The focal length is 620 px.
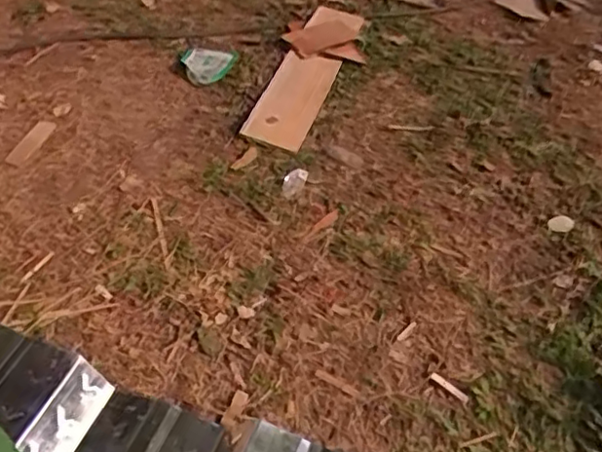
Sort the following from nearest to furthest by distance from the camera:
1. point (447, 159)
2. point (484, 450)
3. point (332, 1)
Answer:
1. point (484, 450)
2. point (447, 159)
3. point (332, 1)

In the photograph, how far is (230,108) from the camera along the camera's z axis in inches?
41.63

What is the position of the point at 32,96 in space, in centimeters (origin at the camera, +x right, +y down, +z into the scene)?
(-43.8, -21.1, 101.6)

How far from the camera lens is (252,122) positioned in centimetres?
105.5

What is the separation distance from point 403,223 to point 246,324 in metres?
0.284

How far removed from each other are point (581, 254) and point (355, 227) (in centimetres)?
31.9

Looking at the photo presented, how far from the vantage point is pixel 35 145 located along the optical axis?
3.194ft

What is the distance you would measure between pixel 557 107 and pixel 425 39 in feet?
1.006

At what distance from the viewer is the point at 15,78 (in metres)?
1.065

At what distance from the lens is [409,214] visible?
3.033 ft

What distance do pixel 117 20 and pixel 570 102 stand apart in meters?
0.850

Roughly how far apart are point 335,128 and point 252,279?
340mm

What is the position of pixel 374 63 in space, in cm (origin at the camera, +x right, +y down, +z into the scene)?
(14.0, -30.8, 118.4)

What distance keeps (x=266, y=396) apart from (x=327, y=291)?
172 mm

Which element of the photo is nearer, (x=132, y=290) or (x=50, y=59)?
(x=132, y=290)

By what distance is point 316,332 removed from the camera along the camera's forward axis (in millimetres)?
788

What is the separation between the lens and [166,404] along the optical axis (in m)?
0.698

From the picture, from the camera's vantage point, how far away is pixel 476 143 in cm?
103.0

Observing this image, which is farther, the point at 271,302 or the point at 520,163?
the point at 520,163

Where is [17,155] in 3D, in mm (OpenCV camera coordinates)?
(-437, -109, 959)

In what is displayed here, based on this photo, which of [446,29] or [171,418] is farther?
[446,29]

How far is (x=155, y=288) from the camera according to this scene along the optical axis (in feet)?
2.648

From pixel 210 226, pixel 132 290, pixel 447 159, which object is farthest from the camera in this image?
pixel 447 159
